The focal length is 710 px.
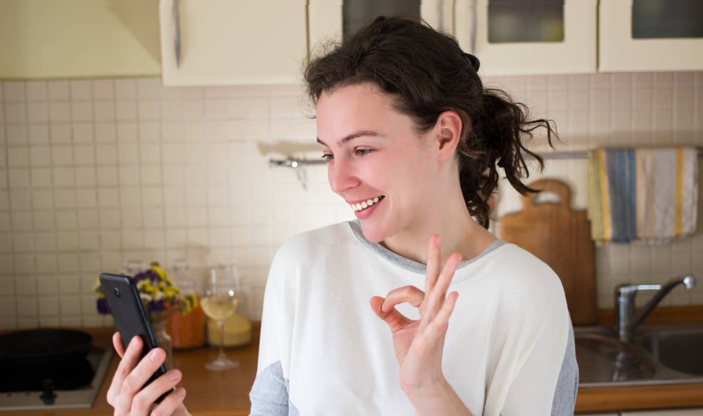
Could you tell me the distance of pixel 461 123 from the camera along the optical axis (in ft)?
3.64

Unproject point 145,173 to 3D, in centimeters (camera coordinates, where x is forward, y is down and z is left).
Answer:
(223, -11, 64)

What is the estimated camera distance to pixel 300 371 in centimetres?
115

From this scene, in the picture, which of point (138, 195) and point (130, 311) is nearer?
point (130, 311)

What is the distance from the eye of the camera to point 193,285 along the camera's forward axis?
88.1 inches

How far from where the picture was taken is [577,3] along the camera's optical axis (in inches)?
73.5

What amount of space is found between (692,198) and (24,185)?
6.86ft

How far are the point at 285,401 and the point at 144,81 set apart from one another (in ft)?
4.40

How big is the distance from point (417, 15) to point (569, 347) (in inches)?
40.8

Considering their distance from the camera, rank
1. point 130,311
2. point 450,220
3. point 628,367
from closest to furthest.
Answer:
point 130,311 → point 450,220 → point 628,367

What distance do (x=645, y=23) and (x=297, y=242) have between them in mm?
1238

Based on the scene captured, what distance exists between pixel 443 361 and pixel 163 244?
4.48 ft

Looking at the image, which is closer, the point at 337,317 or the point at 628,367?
the point at 337,317

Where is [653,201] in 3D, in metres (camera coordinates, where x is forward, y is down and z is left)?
(2.26, -0.02, -0.96)

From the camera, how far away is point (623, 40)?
1879 millimetres

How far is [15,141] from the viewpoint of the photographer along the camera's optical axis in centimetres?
220

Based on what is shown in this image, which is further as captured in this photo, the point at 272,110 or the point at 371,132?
the point at 272,110

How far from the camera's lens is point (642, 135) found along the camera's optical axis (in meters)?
2.29

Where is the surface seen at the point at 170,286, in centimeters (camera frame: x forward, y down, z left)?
(202, 22, 51)

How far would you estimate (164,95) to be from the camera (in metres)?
2.21

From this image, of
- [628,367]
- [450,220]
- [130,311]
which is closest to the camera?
[130,311]

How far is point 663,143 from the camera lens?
7.54 ft

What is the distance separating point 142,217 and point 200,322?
378 millimetres
